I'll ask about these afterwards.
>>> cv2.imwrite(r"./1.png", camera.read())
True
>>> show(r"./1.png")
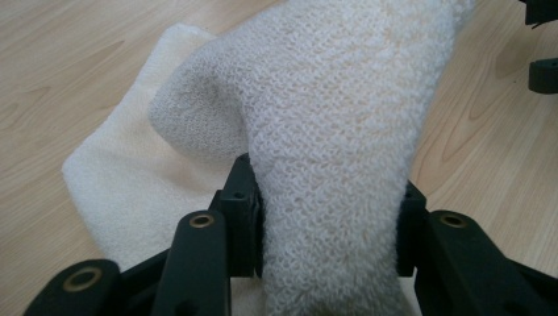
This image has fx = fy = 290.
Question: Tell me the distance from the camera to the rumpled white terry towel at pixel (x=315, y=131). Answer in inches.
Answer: 3.0 inches

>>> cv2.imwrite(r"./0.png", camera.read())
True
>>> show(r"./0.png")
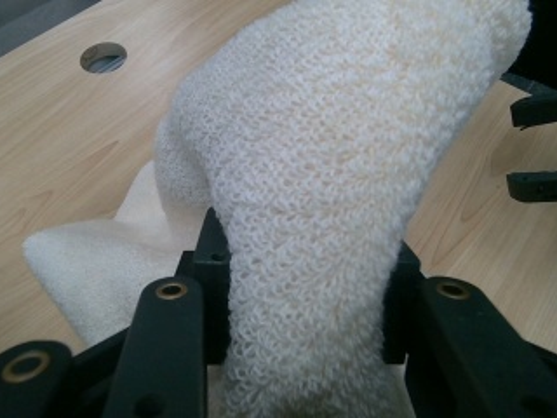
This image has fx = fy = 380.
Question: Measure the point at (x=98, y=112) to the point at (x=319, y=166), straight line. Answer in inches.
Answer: 13.3 inches

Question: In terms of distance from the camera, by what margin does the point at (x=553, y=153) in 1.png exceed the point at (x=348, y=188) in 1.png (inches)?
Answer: 5.6 inches

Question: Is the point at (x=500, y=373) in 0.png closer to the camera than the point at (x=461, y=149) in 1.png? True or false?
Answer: true

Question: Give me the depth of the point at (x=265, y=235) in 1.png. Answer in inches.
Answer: 3.2 inches

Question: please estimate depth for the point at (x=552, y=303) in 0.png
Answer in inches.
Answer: 11.4 inches

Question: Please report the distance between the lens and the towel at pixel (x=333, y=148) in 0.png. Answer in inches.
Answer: 2.9 inches

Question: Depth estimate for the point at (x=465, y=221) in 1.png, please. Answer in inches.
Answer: 2.8 inches

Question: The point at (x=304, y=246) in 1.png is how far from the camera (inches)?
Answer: 2.9 inches

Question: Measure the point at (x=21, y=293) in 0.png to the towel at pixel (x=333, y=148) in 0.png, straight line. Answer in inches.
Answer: 11.1 inches

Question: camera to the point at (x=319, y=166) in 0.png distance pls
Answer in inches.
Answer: 3.0 inches

